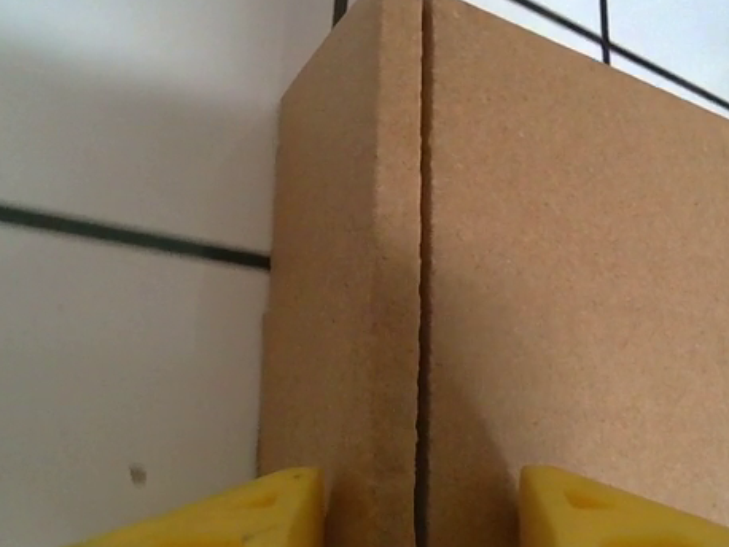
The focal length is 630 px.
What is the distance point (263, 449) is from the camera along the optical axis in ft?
0.41

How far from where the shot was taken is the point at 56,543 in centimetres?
11.0

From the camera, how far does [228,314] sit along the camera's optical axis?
132mm

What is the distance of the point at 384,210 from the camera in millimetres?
95

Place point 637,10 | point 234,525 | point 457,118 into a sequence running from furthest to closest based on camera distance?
1. point 637,10
2. point 457,118
3. point 234,525

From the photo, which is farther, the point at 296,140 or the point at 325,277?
the point at 296,140

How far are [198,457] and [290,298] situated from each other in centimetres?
3.5

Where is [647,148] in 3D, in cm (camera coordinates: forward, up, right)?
(12.7, 2.6, 5.9)

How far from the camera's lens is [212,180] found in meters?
0.14

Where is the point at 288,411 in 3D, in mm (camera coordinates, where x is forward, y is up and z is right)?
(116, -25, -14)

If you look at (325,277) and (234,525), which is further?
(325,277)

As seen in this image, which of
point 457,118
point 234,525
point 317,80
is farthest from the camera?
point 317,80

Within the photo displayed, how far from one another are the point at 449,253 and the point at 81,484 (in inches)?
2.99

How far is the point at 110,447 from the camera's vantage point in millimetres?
117

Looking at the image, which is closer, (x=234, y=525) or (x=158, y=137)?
(x=234, y=525)

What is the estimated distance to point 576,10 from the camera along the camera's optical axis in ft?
0.68

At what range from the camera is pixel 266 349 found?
13.3cm

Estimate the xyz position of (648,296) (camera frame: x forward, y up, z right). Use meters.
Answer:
(0.120, -0.005, 0.056)

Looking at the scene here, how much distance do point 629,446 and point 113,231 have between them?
4.11 inches

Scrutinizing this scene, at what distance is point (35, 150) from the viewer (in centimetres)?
12.1

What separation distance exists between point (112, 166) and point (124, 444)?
0.175ft

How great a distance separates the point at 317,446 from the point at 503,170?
0.183 ft

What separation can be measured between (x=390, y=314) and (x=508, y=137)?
0.134ft
